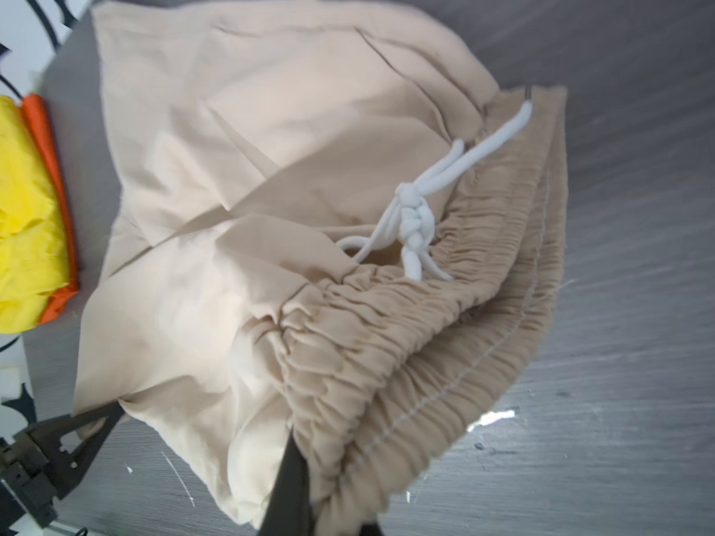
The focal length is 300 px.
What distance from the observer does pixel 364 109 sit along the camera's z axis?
0.749 ft

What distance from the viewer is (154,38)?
315mm

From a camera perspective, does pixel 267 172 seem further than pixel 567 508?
Yes

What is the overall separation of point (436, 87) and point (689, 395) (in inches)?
8.50

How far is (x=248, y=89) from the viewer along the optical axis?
0.883 ft

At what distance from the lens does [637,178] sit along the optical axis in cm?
17.2

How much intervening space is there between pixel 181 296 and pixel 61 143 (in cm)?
43.0

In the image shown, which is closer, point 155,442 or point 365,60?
point 365,60

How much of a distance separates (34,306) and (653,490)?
713 mm

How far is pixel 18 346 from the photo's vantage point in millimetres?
587

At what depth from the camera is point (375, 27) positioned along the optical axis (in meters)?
0.22

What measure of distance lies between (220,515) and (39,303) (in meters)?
0.41

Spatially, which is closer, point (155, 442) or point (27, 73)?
point (155, 442)

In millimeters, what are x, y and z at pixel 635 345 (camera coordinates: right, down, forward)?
(151, 40, 176)

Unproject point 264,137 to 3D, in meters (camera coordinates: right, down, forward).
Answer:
(-0.087, -0.112, 0.270)

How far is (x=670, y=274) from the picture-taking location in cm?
16.9

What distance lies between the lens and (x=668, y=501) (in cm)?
17.4

